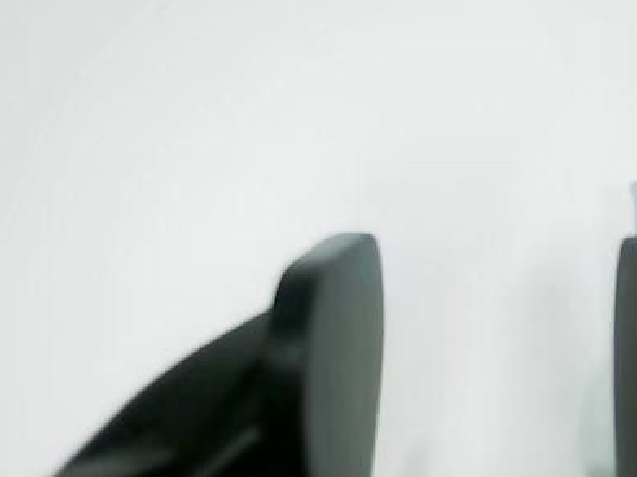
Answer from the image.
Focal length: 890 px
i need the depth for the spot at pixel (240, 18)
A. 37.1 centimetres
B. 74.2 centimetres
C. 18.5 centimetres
C. 18.5 centimetres
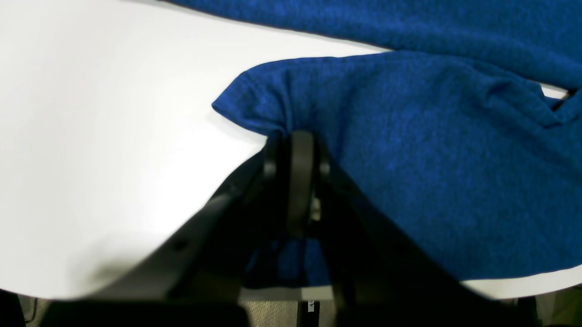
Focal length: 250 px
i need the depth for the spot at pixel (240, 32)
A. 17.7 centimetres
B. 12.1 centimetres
B. 12.1 centimetres
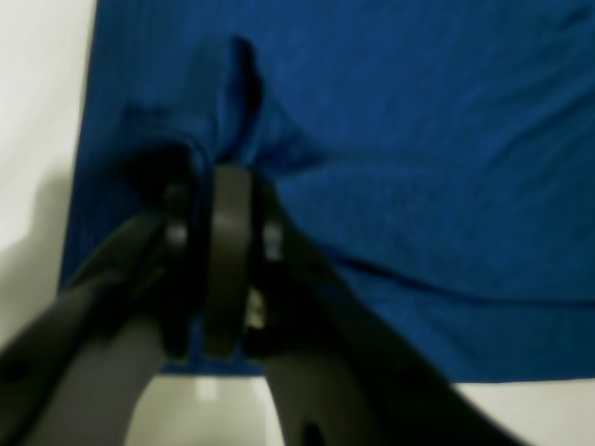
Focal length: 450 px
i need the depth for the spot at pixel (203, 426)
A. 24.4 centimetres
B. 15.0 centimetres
B. 15.0 centimetres
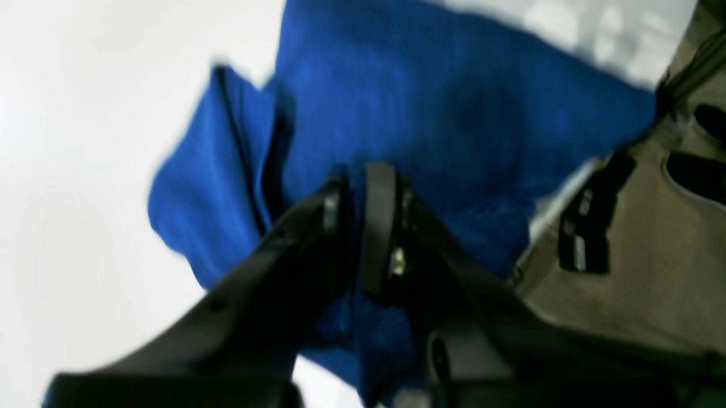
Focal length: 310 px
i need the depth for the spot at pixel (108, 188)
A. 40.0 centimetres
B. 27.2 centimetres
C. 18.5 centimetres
C. 18.5 centimetres
